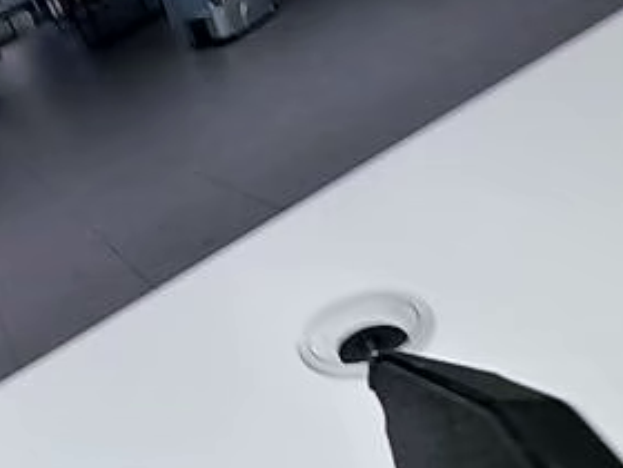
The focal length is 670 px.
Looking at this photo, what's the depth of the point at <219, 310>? 0.414 m from the camera.
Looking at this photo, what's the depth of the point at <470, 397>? 0.074 m from the camera.
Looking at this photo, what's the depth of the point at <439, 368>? 0.087 m from the camera.
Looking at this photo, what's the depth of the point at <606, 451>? 0.066 m from the camera.
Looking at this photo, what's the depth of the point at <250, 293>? 0.420 m from the camera.
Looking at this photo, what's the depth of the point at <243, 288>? 0.428 m from the camera.
